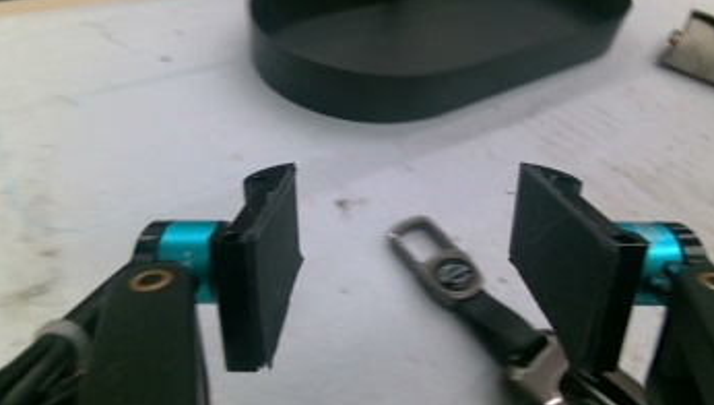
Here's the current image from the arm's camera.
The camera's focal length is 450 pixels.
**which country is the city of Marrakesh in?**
Marrakesh is in Morocco.

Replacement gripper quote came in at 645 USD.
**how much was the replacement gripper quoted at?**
645 USD

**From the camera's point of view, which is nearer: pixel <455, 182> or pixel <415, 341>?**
Pixel <415, 341>

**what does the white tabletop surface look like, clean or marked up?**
It's marked up, with scuffs, specks and faint smudges.

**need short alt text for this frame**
Open gripper over a keychain on a table

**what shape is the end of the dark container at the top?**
Rounded

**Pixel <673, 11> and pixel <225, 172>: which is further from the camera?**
Pixel <673, 11>

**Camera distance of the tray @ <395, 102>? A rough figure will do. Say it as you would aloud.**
Twenty-three centimetres

